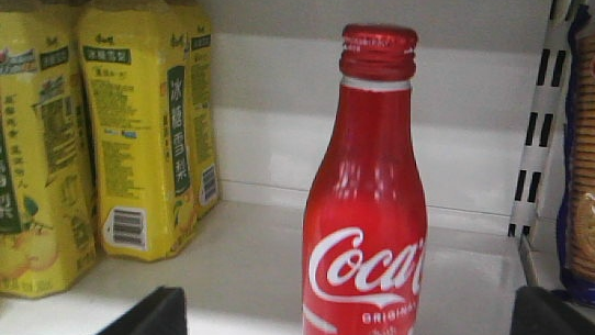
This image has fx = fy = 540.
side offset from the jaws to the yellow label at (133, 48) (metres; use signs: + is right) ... -0.13
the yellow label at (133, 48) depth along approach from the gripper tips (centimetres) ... 25
